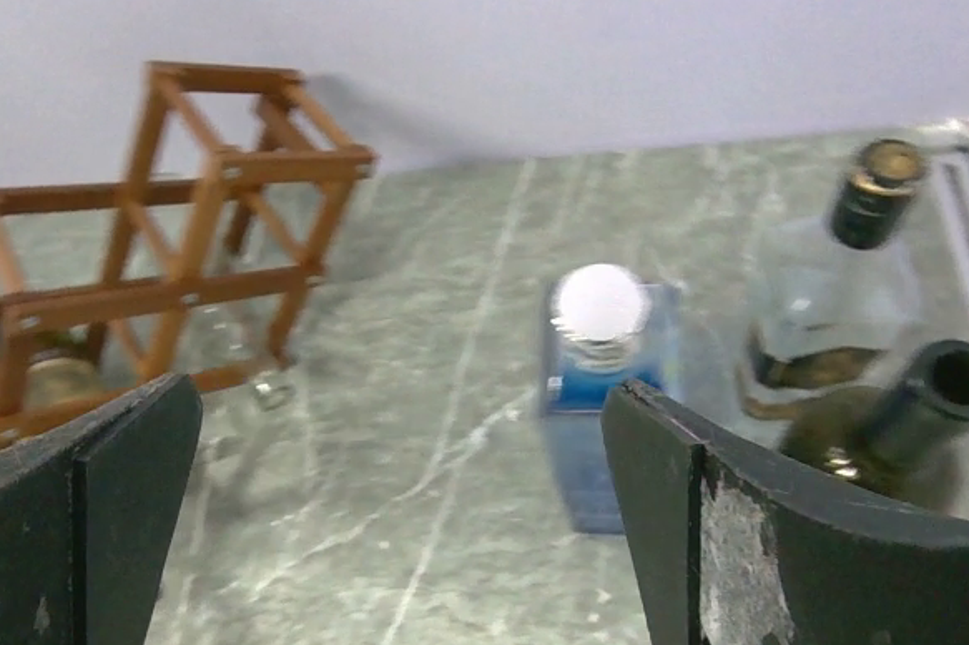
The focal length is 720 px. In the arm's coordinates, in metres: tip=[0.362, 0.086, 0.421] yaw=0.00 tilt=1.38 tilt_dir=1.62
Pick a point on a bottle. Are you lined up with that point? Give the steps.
Bottle: at (833, 291)
Spot straight below the gripper: (557, 611)
Offset right in the picture ~ 0.162 m
Offset up in the picture ~ 0.123 m
Picture right, in the arm's axes = (cos(yaw), sin(yaw)) = (cos(0.00), sin(0.00)) = (1.000, 0.000)
Picture up, in the arm's axes = (-sin(yaw), cos(yaw)) = (0.000, 1.000)
Move = offset right * picture right + offset up * picture up = 0.162 * (1.000, 0.000) + 0.123 * (0.000, 1.000) = (0.162, 0.123) m
Goal = tip + move = (0.362, 0.086) + (0.162, 0.123) = (0.524, 0.209) m
Length of the move = sqrt(0.162**2 + 0.123**2) = 0.203 m
Lined up (within 0.02 m)? 0.203 >= 0.02, so no
